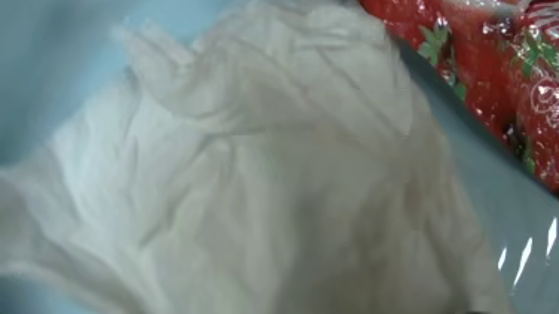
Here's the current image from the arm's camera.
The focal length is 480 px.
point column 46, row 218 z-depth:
8.7 centimeters
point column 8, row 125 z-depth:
8.4 centimeters
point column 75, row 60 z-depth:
8.7 centimeters
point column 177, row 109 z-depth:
8.8 centimeters
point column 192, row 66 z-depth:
9.0 centimeters
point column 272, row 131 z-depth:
8.9 centimeters
